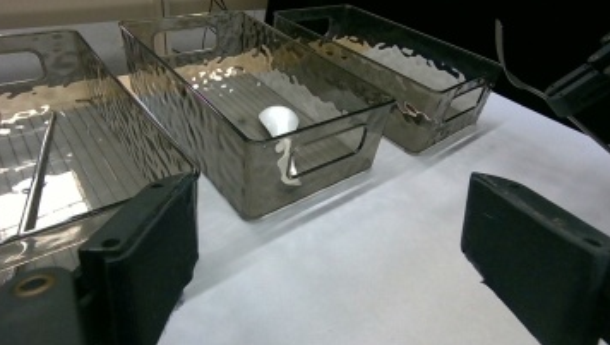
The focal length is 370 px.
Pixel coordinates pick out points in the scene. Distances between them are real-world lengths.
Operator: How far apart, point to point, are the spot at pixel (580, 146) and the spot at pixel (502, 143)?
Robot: 112 millimetres
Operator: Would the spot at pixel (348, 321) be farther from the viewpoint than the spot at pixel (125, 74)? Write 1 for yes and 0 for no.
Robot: 0
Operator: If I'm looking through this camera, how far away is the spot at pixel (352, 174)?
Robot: 351 millimetres
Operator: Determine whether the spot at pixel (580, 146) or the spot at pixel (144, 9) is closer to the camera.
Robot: the spot at pixel (580, 146)
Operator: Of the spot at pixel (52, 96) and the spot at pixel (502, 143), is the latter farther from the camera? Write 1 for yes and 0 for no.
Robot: 1
